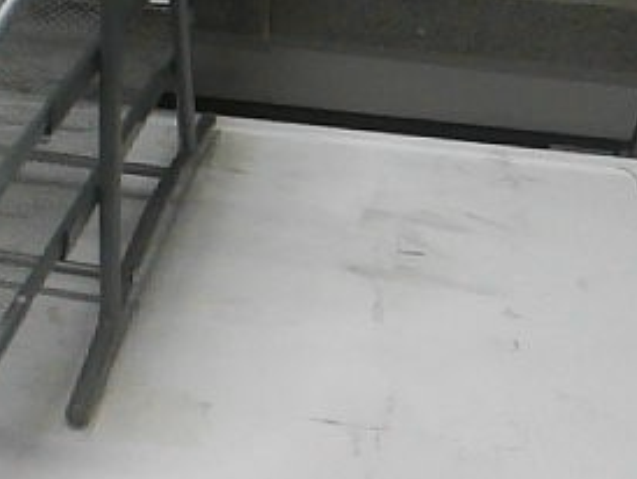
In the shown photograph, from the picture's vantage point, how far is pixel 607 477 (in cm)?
47.7

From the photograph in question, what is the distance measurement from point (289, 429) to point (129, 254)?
125 mm

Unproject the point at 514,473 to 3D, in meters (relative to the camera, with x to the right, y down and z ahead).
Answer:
(0.081, 0.097, 0.475)

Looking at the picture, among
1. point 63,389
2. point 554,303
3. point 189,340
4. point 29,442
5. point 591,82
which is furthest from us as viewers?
point 591,82

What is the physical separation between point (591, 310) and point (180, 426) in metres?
0.220

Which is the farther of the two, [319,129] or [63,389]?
[319,129]

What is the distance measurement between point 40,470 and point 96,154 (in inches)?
5.80

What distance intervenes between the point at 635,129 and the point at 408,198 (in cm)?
14.9

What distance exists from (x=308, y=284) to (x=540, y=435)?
0.470 feet

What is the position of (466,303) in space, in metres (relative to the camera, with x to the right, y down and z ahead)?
(0.073, 0.032, 0.573)

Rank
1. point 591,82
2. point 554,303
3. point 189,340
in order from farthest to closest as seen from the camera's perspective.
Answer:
point 591,82 > point 554,303 > point 189,340

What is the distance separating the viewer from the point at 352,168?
676mm

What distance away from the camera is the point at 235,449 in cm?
47.2

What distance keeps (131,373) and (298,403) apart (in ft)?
0.252

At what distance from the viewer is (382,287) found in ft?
1.905

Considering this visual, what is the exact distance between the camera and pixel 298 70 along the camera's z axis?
0.699m

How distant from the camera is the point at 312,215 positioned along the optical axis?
24.90 inches

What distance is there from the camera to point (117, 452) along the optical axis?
464 millimetres

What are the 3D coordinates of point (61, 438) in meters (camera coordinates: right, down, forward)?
(-0.108, 0.083, 0.469)

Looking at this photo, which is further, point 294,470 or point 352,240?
point 352,240

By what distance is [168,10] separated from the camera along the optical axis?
0.628 metres

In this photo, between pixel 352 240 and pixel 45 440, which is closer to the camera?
pixel 45 440

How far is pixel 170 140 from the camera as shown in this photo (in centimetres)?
66.2
